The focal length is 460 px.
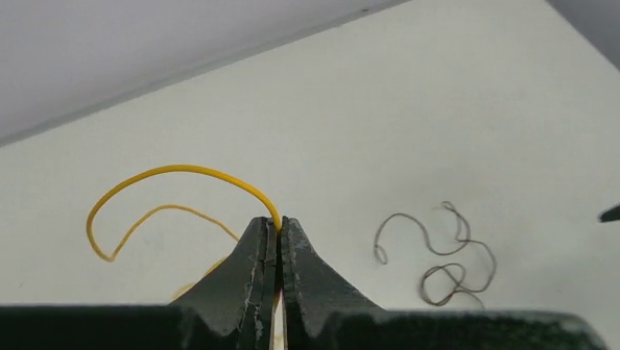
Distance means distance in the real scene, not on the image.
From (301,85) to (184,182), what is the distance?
0.25 metres

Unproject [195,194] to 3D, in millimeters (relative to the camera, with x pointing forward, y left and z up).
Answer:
(623, 163, -28)

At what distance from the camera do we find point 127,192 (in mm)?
613

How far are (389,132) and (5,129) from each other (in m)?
0.59

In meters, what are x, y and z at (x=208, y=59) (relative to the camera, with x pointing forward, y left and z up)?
(0.736, 0.172, 0.192)

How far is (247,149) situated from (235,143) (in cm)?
2.2

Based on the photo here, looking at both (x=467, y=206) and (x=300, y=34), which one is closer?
(x=467, y=206)

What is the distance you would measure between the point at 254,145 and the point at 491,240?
36.9 centimetres

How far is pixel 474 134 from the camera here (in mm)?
726

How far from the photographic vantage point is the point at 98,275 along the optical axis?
55.5 cm

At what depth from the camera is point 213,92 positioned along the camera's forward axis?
70.8cm

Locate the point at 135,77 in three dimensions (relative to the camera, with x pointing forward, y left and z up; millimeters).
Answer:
(689, 278, 154)

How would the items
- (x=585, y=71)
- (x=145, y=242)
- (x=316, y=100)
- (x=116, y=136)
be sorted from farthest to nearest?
(x=585, y=71) → (x=316, y=100) → (x=116, y=136) → (x=145, y=242)

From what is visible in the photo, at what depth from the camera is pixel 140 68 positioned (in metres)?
0.68

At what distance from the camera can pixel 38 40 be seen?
0.55 metres

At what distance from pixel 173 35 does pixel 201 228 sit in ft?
0.98

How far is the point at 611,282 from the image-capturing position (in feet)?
2.07

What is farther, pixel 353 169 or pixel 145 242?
pixel 353 169

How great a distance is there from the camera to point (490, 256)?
63.3 centimetres

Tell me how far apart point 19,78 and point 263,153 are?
0.35 meters

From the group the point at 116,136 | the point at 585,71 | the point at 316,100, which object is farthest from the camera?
the point at 585,71

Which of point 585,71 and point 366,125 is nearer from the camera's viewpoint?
point 366,125

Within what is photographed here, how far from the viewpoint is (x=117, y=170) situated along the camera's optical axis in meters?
0.63
